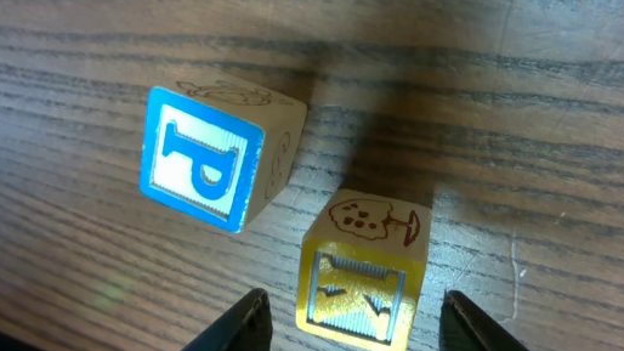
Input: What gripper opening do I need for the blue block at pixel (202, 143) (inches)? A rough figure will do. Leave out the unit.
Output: 1
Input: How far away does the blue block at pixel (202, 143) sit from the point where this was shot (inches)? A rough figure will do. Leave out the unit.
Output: 4
